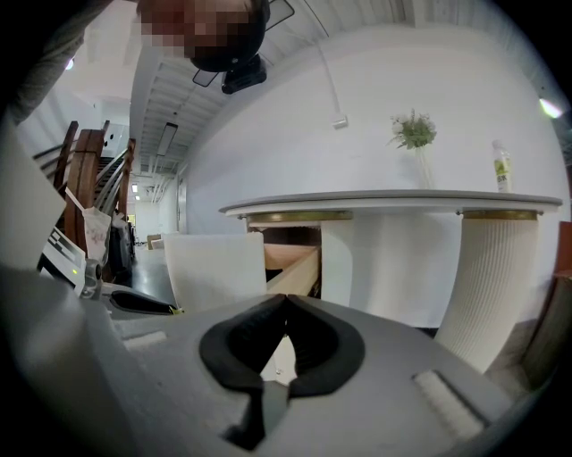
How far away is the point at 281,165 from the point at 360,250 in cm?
80.1

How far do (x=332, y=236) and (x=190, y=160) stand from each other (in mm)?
3298

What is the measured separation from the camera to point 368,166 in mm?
640

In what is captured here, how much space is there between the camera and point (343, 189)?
2.407ft

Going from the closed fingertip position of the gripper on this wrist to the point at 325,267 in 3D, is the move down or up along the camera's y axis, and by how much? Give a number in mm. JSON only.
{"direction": "down", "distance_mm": 48}

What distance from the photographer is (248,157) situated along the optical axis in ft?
3.92

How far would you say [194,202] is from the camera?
212.9 centimetres

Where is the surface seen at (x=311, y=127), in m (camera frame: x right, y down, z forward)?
(0.166, -0.716, 0.812)

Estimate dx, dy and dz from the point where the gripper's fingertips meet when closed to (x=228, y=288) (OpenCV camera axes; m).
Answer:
(-0.054, 0.008, 0.018)

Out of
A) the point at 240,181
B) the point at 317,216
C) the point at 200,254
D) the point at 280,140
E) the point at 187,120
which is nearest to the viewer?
the point at 200,254

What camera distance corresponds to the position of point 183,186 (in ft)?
8.56

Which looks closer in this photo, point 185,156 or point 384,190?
point 384,190

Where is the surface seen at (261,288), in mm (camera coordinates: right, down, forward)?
(-26, 60, 126)

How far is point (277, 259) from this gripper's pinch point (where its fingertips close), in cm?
34.6

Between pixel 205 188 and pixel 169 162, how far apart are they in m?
2.59

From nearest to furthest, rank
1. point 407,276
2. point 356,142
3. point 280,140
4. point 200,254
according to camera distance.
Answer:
point 200,254
point 407,276
point 356,142
point 280,140

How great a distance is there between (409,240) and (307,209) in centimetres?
62.7

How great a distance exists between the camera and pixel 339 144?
2.362 ft

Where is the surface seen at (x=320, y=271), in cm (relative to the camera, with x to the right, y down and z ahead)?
(8.8, 11.8, 35.2)

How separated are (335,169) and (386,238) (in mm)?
488

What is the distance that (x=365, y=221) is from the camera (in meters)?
0.65

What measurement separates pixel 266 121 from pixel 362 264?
1.38 meters

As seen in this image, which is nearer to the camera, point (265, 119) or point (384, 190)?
point (384, 190)

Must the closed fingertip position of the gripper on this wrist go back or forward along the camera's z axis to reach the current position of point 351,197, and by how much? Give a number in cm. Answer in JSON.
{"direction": "forward", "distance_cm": 11.6}

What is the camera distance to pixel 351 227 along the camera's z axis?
1.285 feet

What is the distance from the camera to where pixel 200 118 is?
5.694 feet

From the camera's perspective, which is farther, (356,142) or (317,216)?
(356,142)
